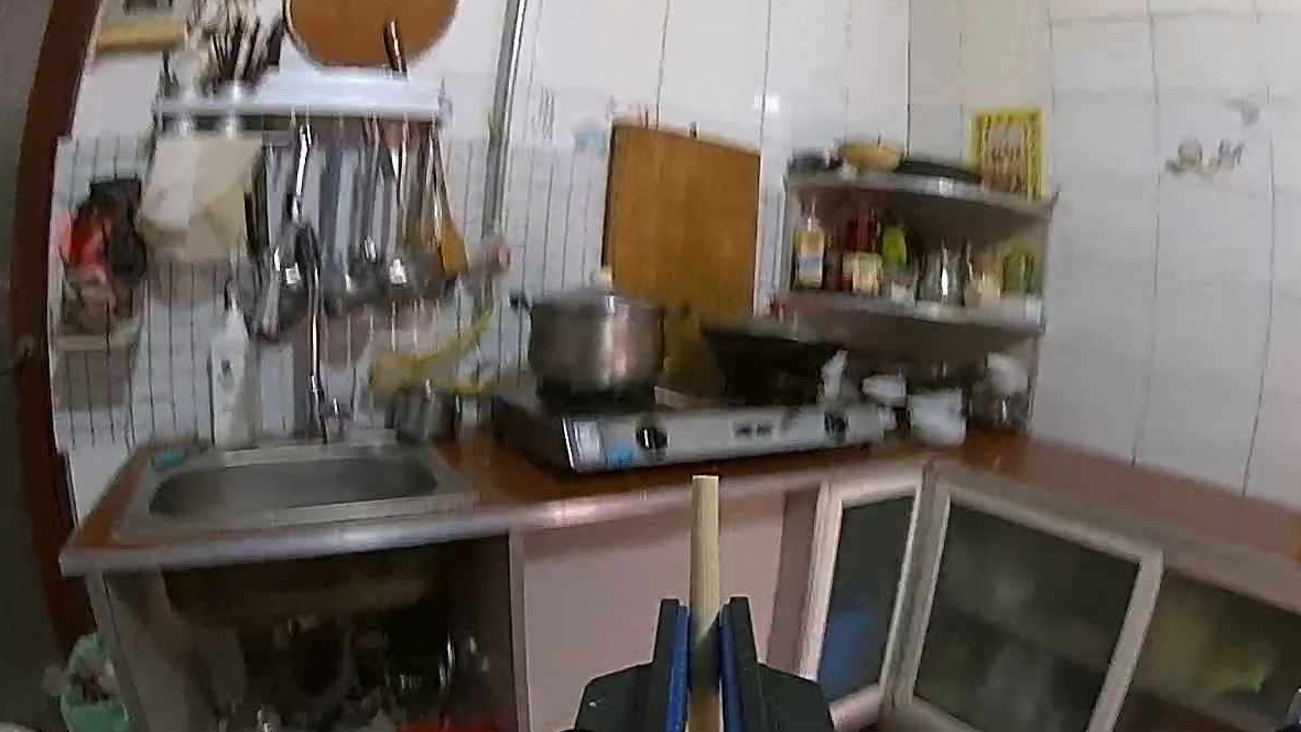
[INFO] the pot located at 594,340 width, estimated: 0.23 metres
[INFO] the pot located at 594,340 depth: 1.12 metres
